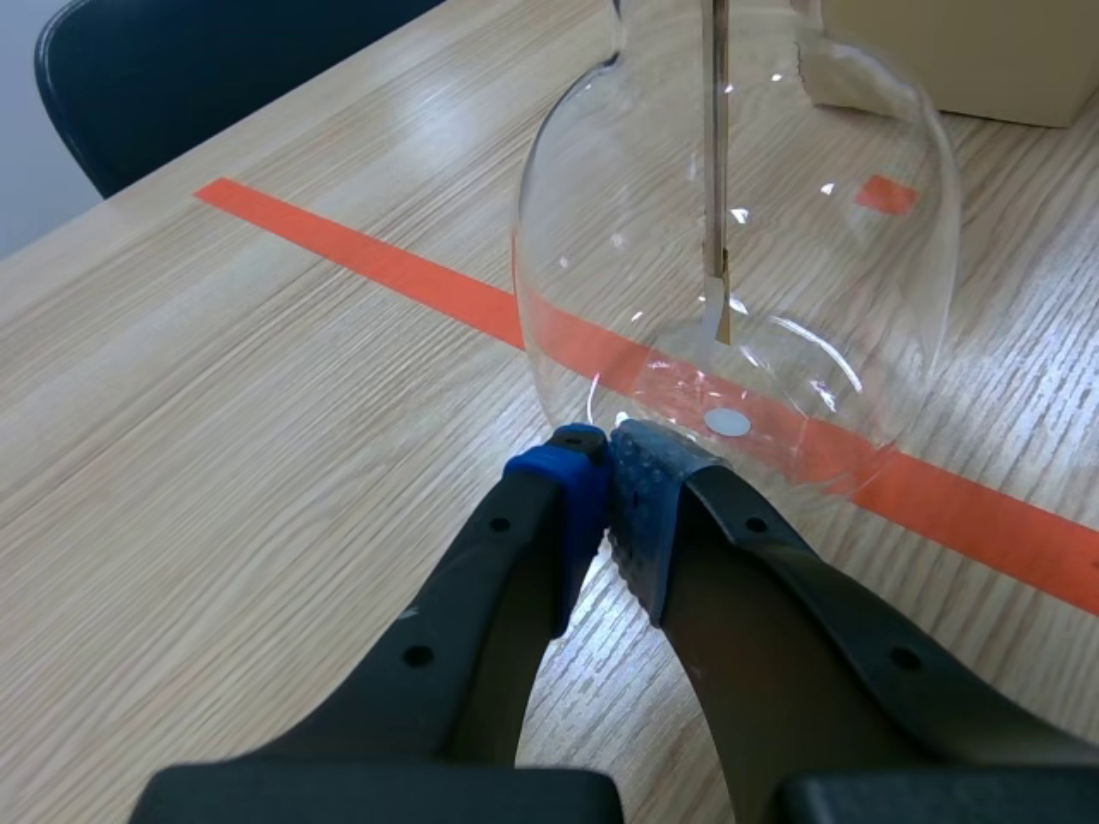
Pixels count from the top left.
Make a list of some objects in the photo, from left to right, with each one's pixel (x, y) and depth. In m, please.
black chair: [127, 86]; 0.420 m
cardboard box: [1036, 62]; 0.232 m
red tape strip: [1048, 551]; 0.144 m

